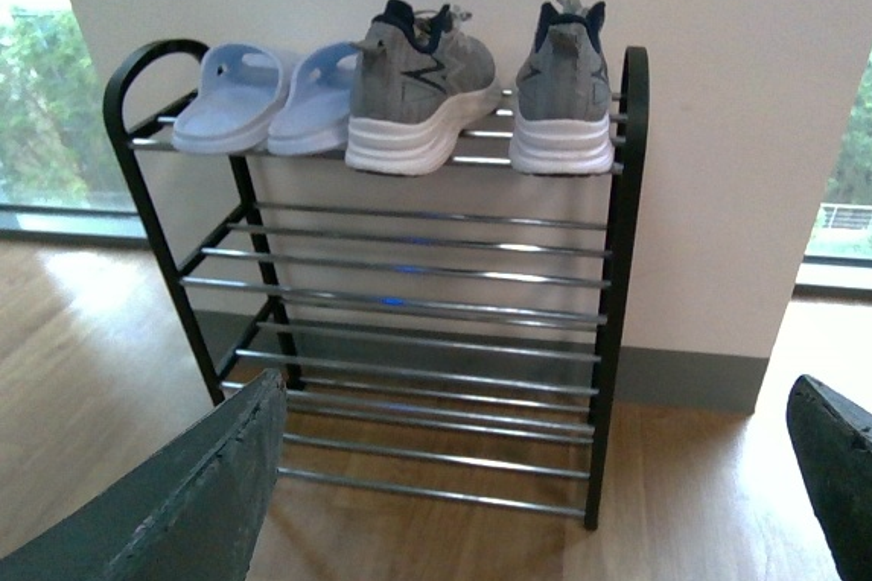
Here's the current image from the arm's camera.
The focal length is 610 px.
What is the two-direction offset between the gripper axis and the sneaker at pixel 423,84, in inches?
Left 2.4 inches, then down 2.2 inches
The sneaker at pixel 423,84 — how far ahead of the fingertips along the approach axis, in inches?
16.3 inches
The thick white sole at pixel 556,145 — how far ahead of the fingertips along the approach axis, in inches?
15.0 inches
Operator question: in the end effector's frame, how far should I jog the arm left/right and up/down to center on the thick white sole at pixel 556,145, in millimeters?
Right 45 millimeters, then down 94 millimeters
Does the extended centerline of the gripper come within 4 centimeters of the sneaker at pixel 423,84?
No
